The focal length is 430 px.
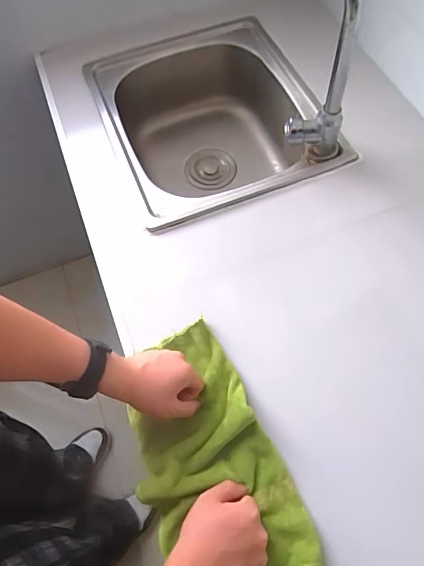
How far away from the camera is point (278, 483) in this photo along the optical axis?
50.0cm

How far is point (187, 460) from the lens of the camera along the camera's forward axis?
0.509 meters

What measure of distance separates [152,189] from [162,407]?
1.185 ft

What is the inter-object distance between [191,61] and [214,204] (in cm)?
37.4

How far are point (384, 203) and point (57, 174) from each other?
0.724 meters

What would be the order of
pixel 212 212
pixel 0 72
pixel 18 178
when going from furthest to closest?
pixel 18 178 > pixel 0 72 > pixel 212 212

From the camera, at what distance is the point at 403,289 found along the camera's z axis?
0.686 m

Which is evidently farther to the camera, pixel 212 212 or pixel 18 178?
pixel 18 178

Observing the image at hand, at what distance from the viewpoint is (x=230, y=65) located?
858 mm

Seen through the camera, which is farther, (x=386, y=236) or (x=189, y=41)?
(x=189, y=41)

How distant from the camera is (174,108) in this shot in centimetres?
91.3

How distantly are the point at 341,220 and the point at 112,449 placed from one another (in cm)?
90.4

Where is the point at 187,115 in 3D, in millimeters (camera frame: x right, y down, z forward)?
(-53, -364, 931)

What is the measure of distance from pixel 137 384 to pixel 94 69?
63.0 centimetres

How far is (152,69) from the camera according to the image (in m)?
0.851

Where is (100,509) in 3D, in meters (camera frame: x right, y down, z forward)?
(-0.263, 0.530, 1.015)

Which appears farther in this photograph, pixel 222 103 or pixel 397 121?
pixel 222 103

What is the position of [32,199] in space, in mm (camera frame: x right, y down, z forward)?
(-438, -205, 1042)

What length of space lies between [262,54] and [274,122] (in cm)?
12.9

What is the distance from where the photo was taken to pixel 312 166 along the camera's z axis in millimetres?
706

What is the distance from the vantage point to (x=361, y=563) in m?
0.664

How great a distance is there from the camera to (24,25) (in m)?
0.803

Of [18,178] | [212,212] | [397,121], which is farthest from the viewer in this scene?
[18,178]
